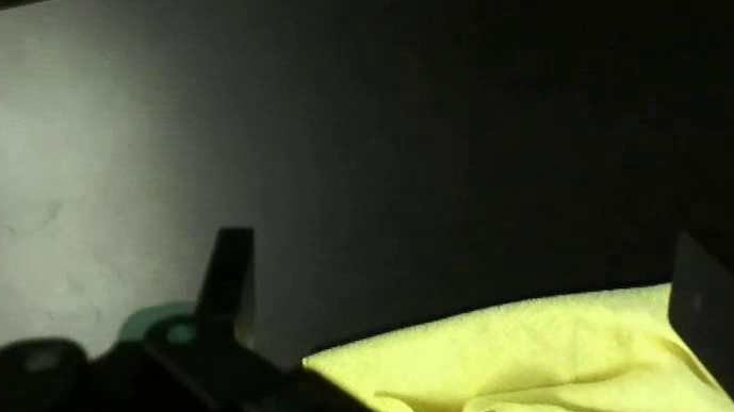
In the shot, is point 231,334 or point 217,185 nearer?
point 231,334

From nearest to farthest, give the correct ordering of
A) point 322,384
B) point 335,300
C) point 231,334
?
point 322,384, point 231,334, point 335,300

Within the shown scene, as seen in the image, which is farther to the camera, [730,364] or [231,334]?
[730,364]

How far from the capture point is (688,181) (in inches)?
21.09

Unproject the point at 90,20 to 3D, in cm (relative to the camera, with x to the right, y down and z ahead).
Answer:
(-19.8, -13.2, 53.9)

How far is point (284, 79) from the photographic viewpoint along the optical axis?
0.539 metres

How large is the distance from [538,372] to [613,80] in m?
0.208

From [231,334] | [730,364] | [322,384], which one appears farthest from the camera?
[730,364]

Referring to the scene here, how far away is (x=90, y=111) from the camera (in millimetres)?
559

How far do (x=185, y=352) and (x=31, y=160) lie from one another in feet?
1.706

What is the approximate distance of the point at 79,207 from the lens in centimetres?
58.2

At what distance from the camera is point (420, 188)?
55.3cm

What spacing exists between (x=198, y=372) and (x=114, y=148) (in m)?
0.491

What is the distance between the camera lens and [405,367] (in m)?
0.576

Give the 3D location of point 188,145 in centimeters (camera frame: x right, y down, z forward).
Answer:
(-13.0, -4.4, 55.9)

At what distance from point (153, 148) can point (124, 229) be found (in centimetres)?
6.9

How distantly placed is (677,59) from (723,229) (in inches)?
4.75

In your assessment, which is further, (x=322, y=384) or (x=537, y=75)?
(x=537, y=75)

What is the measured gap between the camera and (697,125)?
1.721ft

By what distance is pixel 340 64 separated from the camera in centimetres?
53.3

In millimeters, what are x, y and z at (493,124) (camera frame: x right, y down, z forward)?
(86, -56, 535)

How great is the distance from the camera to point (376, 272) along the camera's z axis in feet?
1.882

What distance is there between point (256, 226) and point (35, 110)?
0.609 feet
